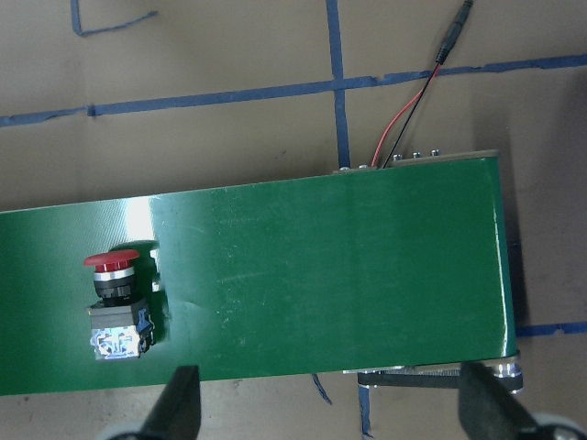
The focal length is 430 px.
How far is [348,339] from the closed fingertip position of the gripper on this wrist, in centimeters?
17.3

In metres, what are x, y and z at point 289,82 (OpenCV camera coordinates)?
(-0.006, -0.127, 0.395)

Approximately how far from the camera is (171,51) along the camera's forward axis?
0.401 m

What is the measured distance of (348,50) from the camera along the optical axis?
0.391 meters

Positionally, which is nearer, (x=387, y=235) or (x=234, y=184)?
(x=387, y=235)

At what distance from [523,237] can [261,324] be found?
24.7 centimetres

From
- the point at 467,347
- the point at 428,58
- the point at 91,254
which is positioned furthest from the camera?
the point at 428,58

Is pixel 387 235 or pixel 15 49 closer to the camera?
pixel 387 235

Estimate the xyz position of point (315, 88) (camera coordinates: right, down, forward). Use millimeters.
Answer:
(19, -121, 394)

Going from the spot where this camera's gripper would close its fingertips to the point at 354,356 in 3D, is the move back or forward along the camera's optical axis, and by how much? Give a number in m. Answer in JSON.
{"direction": "forward", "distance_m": 0.166}

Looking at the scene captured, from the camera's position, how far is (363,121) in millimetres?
392

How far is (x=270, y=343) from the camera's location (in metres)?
0.332

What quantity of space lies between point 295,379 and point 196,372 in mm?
282

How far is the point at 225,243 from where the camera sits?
13.13 inches

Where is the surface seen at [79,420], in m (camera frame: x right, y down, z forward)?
(-0.213, 0.198, 0.418)

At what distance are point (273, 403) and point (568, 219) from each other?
1.048 feet

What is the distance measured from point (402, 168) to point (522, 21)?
195 mm

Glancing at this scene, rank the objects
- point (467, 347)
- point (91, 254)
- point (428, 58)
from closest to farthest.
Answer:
point (467, 347), point (91, 254), point (428, 58)

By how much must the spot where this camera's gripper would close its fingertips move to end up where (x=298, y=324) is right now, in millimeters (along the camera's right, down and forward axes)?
(-9, 23, 170)

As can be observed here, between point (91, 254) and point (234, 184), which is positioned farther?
point (234, 184)

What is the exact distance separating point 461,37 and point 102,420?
19.58 inches

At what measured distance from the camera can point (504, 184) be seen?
1.263 feet

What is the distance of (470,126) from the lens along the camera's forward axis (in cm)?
38.5

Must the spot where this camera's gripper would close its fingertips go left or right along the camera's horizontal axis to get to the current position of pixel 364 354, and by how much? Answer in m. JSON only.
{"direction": "right", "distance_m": 0.041}

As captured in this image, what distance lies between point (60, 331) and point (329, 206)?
24.0cm

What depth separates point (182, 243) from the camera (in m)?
0.336

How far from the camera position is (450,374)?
1.081 feet
